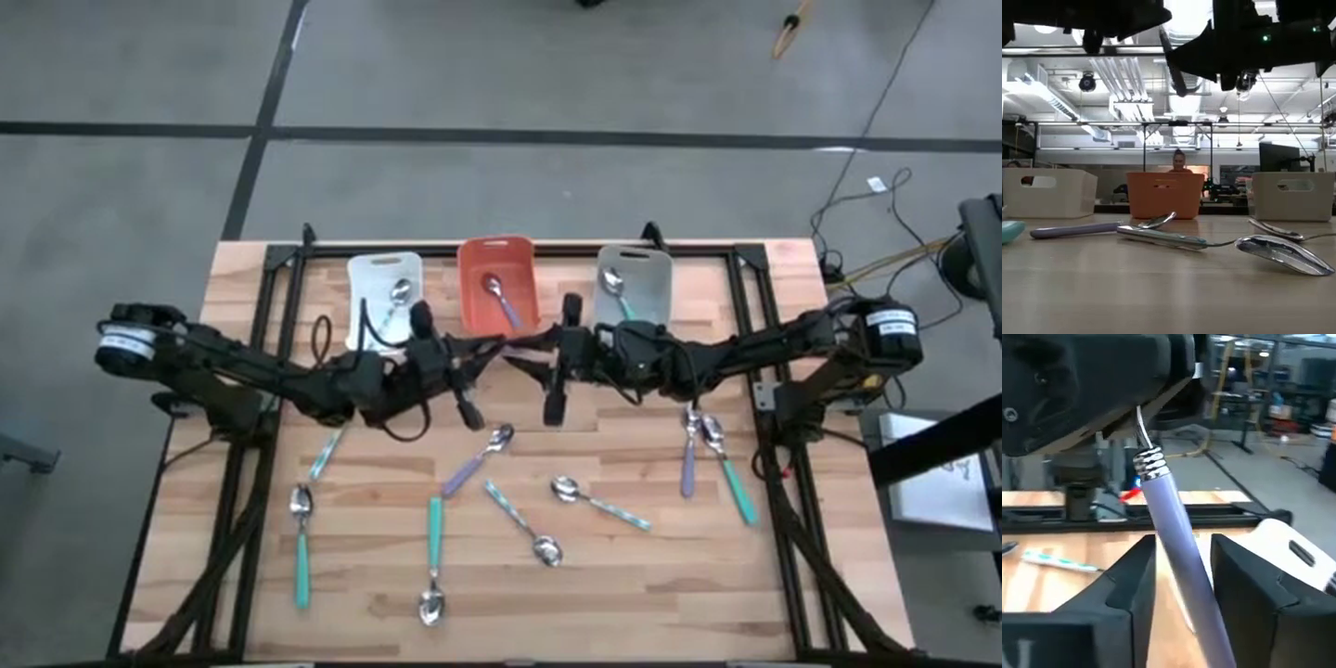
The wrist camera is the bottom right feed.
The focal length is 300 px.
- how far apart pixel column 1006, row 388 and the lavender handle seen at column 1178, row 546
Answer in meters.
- ~0.089 meters
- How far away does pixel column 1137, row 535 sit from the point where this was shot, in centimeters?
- ~55.4 centimeters
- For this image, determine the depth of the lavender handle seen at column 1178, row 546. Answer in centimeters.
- ~10.2 centimeters
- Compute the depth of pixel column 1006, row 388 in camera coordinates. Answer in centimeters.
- ~11.3 centimeters
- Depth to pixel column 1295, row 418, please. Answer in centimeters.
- ~494.5 centimeters
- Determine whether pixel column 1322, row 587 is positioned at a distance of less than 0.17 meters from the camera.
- no
